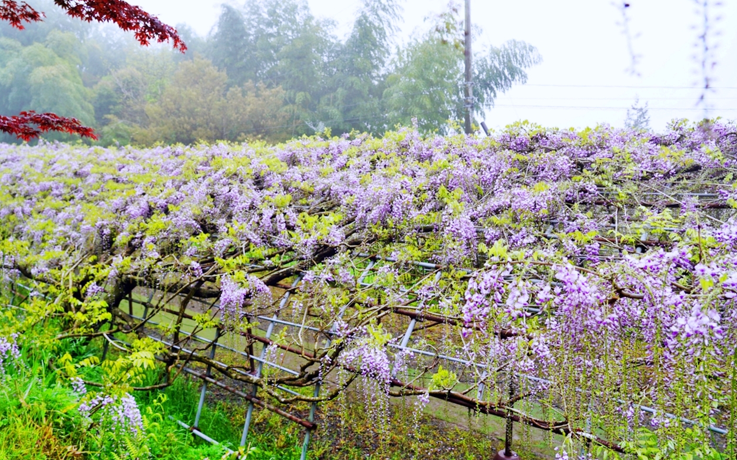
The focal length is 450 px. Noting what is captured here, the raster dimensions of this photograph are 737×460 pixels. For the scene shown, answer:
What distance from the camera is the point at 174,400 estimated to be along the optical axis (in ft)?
11.3

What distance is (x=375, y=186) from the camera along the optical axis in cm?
304

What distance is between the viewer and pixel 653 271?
1546mm

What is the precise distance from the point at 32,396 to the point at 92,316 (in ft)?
2.47

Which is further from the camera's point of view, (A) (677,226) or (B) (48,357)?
(B) (48,357)

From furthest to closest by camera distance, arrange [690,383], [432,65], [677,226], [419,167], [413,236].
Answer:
[432,65] > [419,167] > [413,236] > [677,226] > [690,383]

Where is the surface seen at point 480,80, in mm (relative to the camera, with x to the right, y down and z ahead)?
(5254, -7041, 21289)

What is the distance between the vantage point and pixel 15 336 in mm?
2859

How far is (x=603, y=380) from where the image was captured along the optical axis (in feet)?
5.55

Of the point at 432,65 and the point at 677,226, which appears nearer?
the point at 677,226

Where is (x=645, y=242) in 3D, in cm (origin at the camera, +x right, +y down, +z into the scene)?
(139, 6, 227)

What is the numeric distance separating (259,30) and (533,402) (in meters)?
28.0

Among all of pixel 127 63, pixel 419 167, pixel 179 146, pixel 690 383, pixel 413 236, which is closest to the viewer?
pixel 690 383

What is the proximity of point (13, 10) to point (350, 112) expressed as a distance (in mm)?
17662

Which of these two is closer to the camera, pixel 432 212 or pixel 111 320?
pixel 432 212

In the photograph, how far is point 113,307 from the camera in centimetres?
402

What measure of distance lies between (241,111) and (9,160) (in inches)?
479

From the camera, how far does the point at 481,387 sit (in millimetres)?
2214

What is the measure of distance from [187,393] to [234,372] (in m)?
0.83

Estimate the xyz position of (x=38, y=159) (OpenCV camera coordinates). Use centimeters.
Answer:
(-487, -104, 668)

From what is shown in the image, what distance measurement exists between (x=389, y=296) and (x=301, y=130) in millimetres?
18740

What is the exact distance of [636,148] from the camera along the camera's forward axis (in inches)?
125

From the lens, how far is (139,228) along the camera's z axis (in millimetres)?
3810
